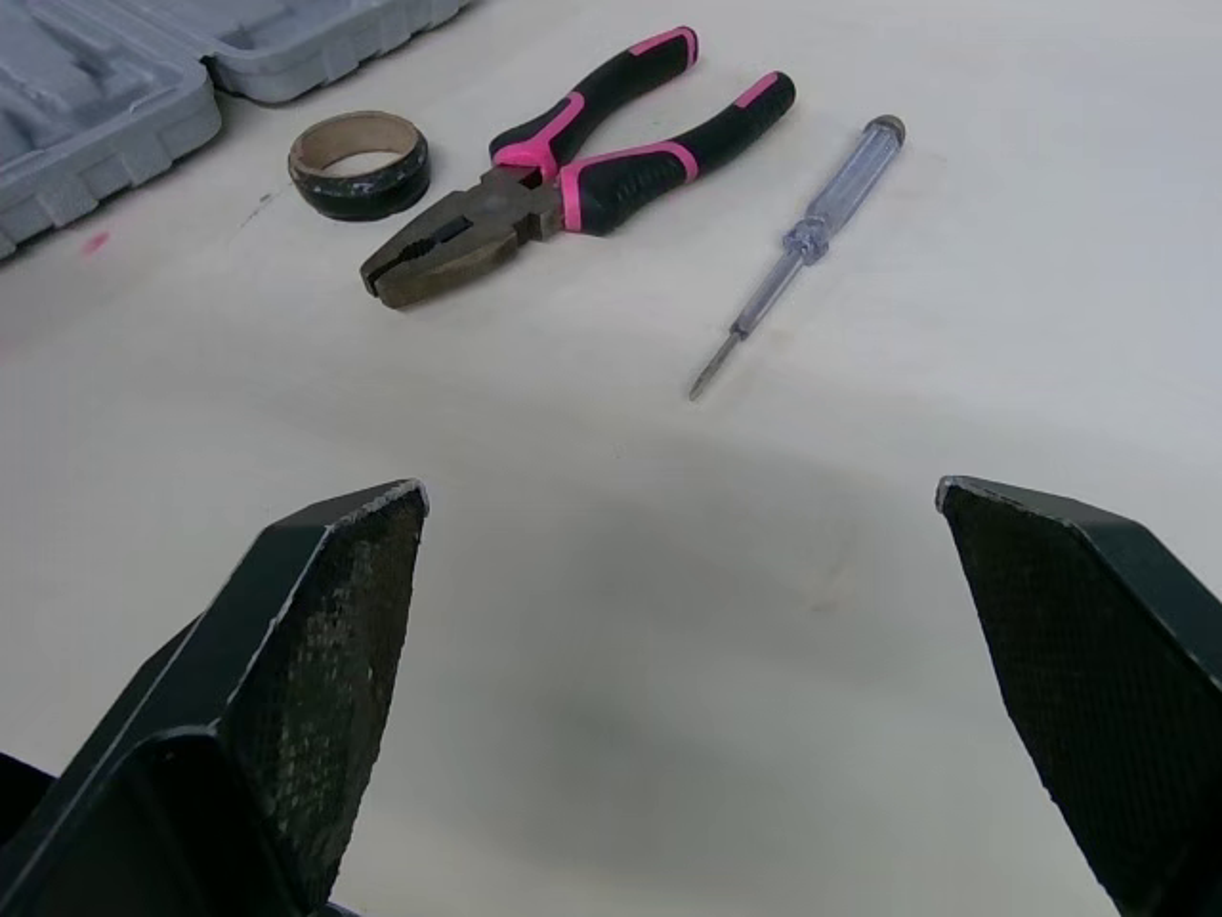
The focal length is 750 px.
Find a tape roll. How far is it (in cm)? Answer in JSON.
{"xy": [388, 190], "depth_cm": 22.1}
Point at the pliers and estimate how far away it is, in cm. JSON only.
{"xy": [537, 191], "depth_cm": 21.3}
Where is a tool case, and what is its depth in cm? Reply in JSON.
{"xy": [107, 81], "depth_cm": 24.2}
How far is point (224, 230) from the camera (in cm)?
21.9
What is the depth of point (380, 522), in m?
0.085
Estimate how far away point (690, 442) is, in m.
0.175
